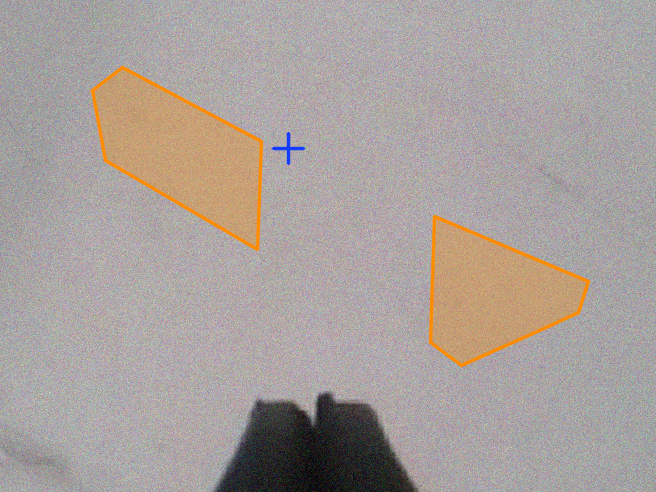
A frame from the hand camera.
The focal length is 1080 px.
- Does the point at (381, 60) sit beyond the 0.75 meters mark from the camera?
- No.
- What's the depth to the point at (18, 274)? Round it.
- 0.32 meters.
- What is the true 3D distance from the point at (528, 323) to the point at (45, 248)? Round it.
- 0.15 meters.
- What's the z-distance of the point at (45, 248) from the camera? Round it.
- 0.32 meters.
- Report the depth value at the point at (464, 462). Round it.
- 0.33 meters.
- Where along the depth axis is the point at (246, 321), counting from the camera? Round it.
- 0.33 meters.
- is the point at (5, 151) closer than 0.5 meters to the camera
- Yes.
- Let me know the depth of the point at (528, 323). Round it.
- 0.35 meters.
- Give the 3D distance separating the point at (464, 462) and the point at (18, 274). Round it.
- 0.14 meters.
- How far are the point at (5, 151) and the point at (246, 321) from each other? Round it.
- 0.09 meters.
